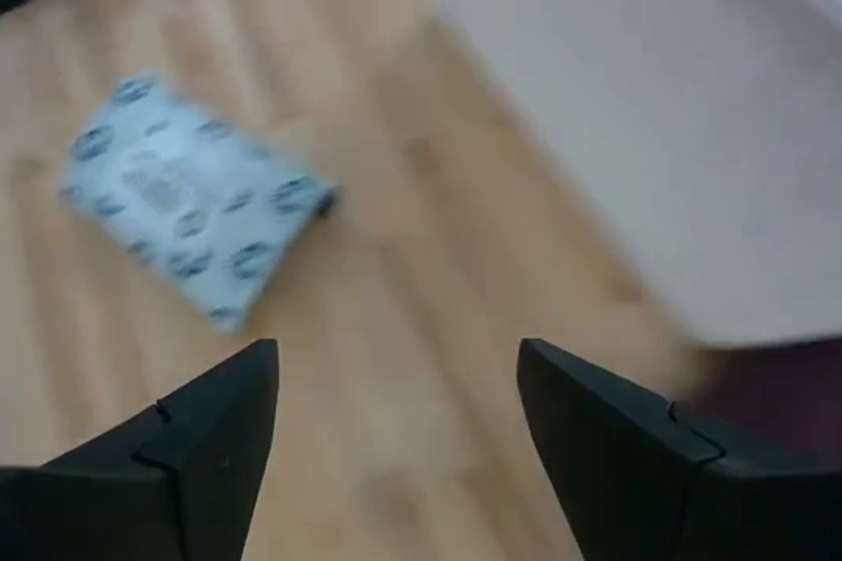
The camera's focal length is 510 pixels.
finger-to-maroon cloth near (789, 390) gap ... 8.5 inches.
